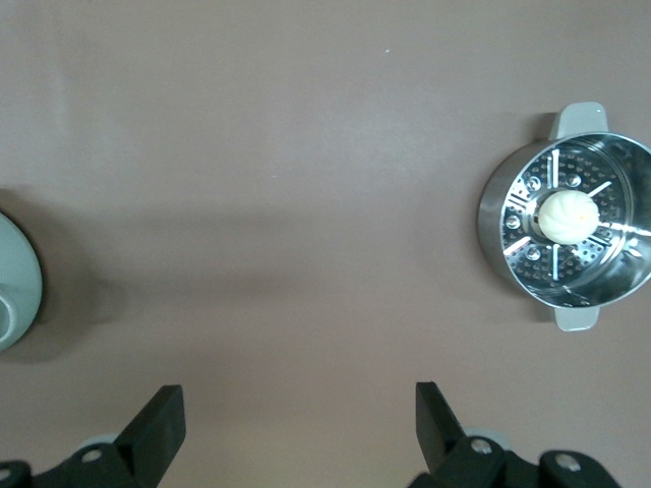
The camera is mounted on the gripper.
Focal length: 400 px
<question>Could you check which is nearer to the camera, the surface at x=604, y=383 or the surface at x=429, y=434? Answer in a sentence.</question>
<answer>When the surface at x=604, y=383 and the surface at x=429, y=434 are compared by distance to the camera, the closer is the surface at x=429, y=434.</answer>
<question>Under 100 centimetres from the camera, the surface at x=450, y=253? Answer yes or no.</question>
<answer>yes</answer>
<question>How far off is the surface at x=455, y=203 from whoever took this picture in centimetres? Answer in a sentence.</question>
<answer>The picture puts the surface at x=455, y=203 at a depth of 58.4 centimetres.</answer>
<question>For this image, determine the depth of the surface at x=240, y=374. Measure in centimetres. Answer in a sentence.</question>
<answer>The camera is separated from the surface at x=240, y=374 by 62.8 centimetres.</answer>
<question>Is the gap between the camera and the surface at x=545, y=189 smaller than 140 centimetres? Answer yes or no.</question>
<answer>yes</answer>
